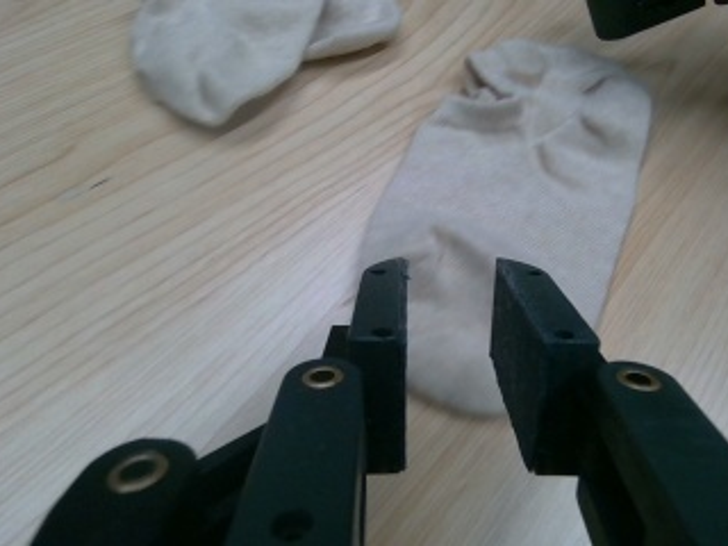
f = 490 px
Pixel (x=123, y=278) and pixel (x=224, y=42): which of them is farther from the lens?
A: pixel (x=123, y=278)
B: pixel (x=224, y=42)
B
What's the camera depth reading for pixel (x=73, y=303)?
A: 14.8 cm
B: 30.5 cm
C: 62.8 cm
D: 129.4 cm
A
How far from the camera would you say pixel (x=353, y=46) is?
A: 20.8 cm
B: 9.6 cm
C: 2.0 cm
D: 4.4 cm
A
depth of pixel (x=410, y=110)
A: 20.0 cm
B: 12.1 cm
A
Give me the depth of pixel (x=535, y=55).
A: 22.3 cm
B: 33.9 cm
A
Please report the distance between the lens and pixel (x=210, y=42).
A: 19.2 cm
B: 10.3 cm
A
